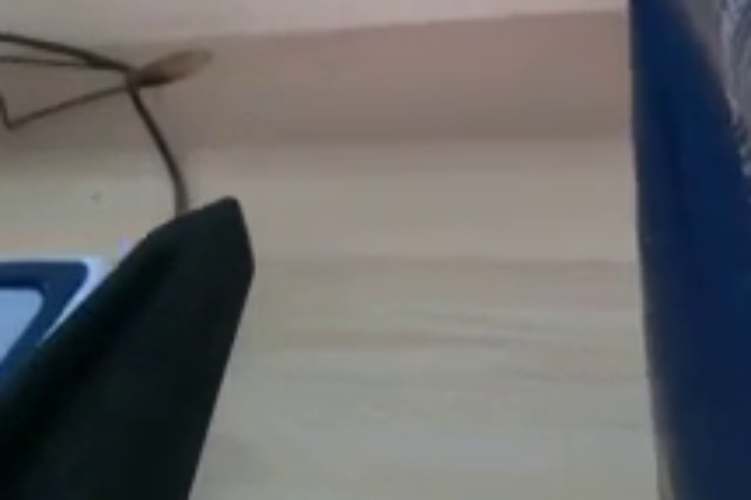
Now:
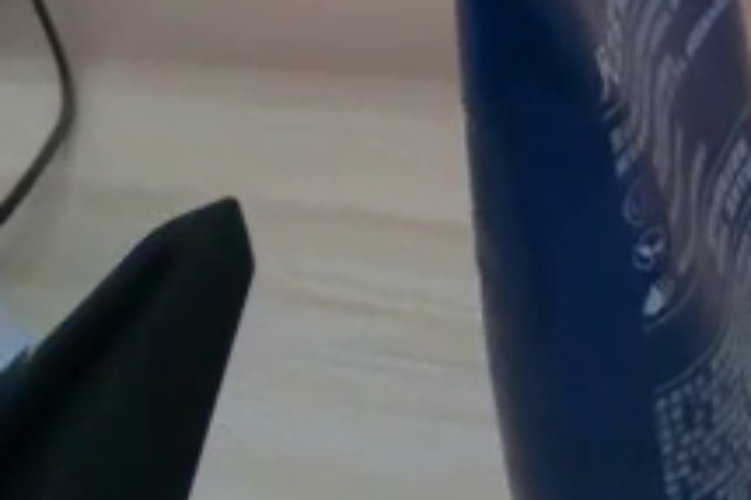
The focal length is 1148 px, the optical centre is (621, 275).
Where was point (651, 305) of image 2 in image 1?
out of view
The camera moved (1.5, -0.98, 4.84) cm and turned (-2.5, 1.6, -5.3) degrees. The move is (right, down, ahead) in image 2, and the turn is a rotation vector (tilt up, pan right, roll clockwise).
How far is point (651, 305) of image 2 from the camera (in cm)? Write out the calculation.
Same point in image 1: out of view, so can't triangulate
Estimated depth ~ 13.3 cm
